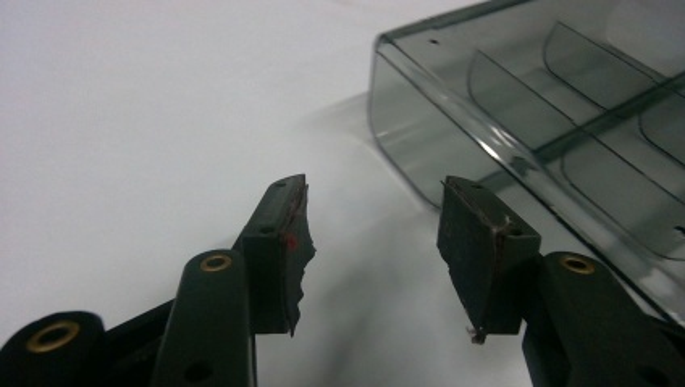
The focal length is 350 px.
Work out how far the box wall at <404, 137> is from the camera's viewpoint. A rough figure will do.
6 inches.
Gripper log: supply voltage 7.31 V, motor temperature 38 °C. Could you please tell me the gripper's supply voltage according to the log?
7.31 V
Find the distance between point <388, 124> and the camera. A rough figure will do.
6 inches.
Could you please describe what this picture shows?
Two dark gripper jaws with worn, ragged edges are held apart over a plain pale surface, with a clear plastic container with dividers at the upper right.
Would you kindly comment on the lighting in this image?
The lighting is rather dim, with soft shadows.
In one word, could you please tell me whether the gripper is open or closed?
Open
